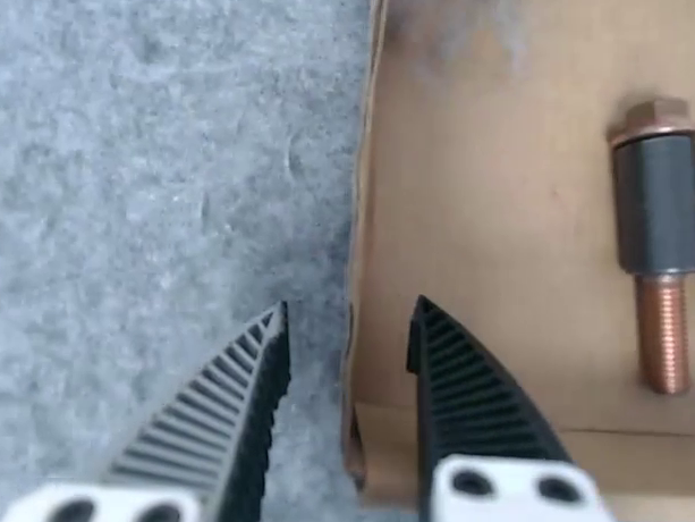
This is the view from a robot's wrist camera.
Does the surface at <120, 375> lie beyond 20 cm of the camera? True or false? false
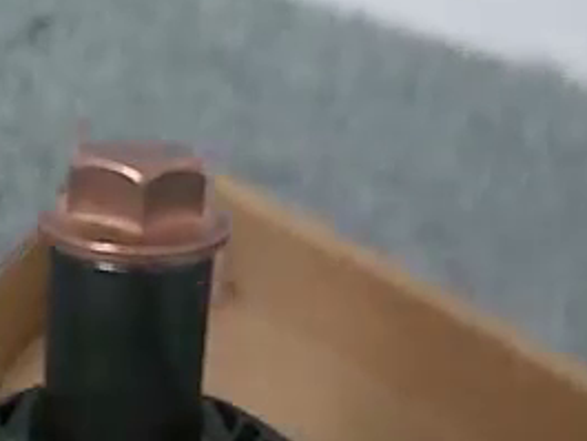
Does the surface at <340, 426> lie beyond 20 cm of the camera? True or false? true
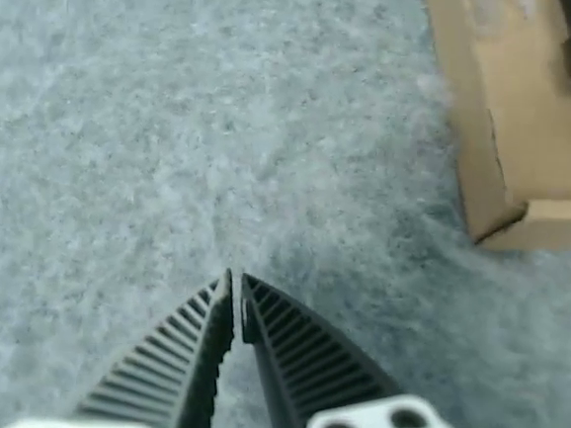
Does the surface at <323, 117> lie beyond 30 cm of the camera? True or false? false
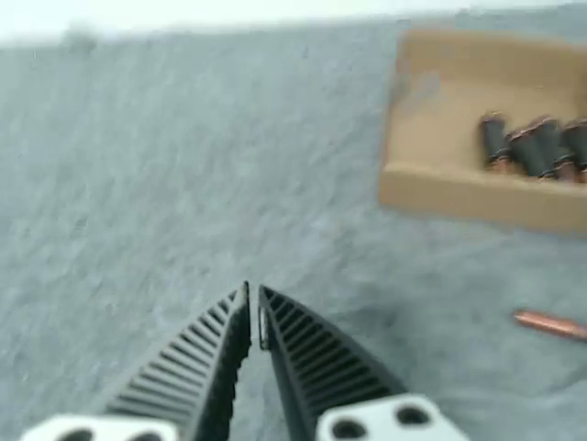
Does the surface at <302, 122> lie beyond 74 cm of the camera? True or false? false
